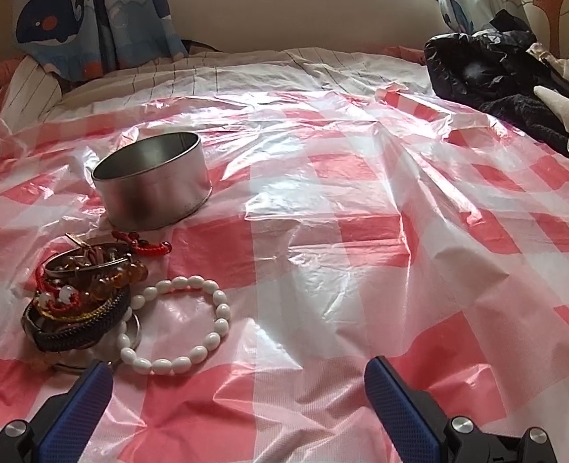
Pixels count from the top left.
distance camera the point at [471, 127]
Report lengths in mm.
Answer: 404
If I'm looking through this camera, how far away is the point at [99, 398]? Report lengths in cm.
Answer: 8.1
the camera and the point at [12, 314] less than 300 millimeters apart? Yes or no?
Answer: Yes
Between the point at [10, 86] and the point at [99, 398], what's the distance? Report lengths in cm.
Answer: 82.7
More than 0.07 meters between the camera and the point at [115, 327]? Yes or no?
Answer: Yes
